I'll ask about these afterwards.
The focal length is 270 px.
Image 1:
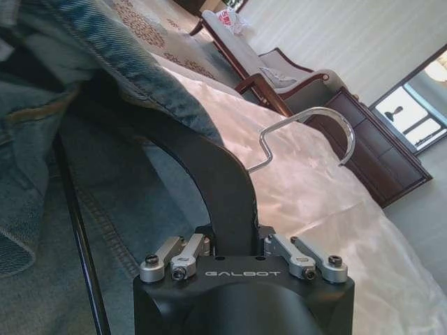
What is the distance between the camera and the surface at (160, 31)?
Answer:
285 centimetres.
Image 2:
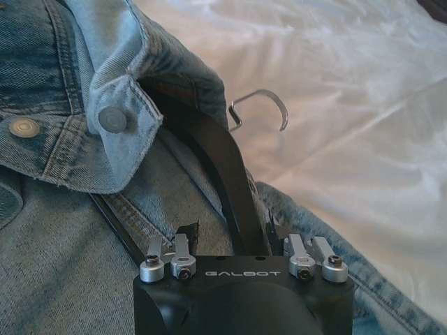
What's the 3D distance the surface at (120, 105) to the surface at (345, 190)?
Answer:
26 centimetres.
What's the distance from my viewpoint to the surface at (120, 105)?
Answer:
16 centimetres.
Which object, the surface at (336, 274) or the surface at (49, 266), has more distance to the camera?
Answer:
The surface at (49, 266).
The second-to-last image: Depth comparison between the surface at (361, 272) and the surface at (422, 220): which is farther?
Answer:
The surface at (422, 220).
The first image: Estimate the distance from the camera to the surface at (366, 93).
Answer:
300 centimetres.
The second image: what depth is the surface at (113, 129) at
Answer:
16 centimetres.
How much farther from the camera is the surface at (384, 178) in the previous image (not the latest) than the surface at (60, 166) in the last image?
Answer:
230 centimetres.
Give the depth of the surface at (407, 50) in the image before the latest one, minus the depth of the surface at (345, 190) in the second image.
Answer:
246 centimetres.
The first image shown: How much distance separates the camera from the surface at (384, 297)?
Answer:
60 centimetres.
